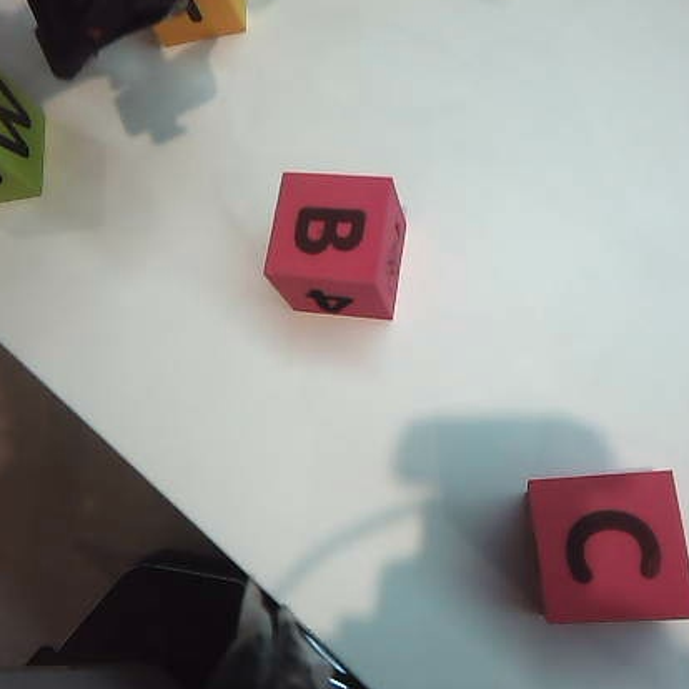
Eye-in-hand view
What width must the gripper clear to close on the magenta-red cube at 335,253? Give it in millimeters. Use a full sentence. The magenta-red cube at 335,253 has a width of 62 millimetres.
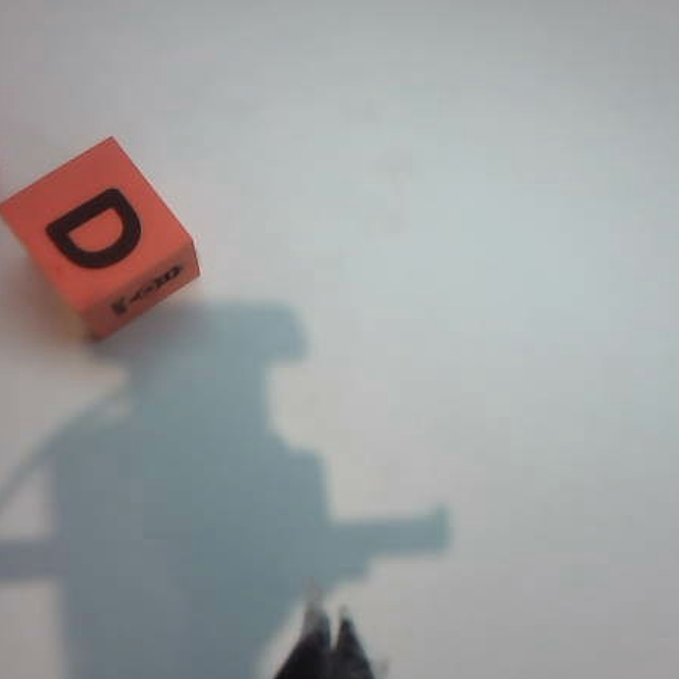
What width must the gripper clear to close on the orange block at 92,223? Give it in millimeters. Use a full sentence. The orange block at 92,223 has a width of 52 millimetres.
